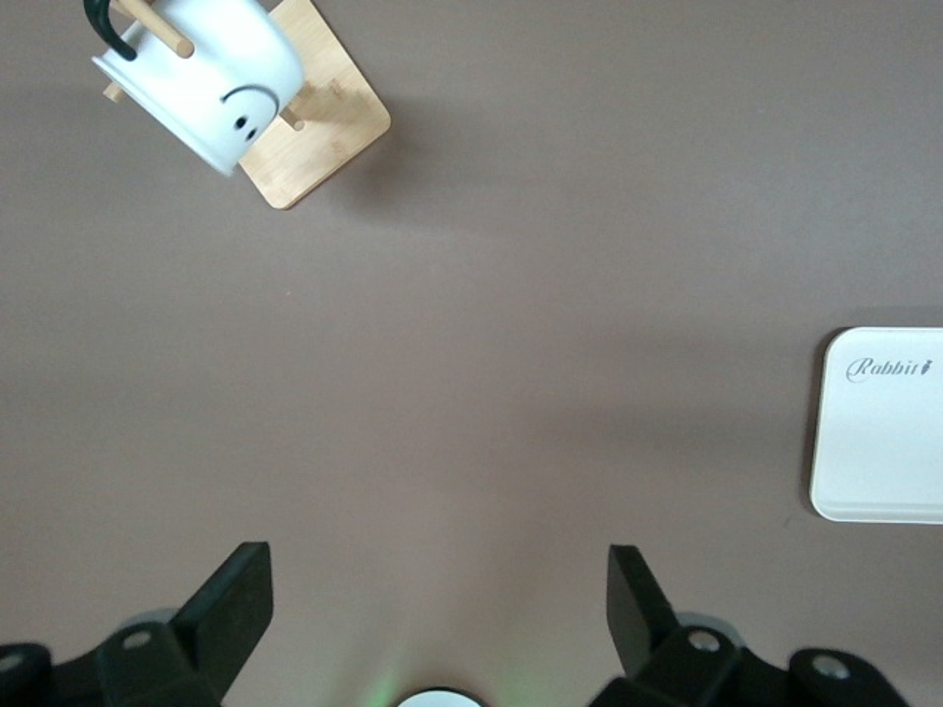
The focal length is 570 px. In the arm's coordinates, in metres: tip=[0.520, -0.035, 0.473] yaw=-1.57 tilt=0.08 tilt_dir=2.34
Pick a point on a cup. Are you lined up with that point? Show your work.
Cup: pixel (217, 99)
Going straight down, the gripper lands at: (492, 353)
Offset right in the picture ≈ -0.147 m
Offset up in the picture ≈ 0.189 m
Picture right, in the arm's axes = (cos(yaw), sin(yaw)) = (cos(-1.57), sin(-1.57)) = (0.001, -1.000)
Picture up, in the arm's axes = (-sin(yaw), cos(yaw)) = (1.000, 0.001)
Move = offset right × picture right + offset up × picture up = -0.147 × (0.001, -1.000) + 0.189 × (1.000, 0.001) = (0.189, 0.147) m
Target = tip + move = (0.520, -0.035) + (0.189, 0.147) = (0.709, 0.112) m
Distance to move = √(0.189² + 0.147²) = 0.239 m
Lined up (within 0.02 m)? 0.239 ≥ 0.02, so no
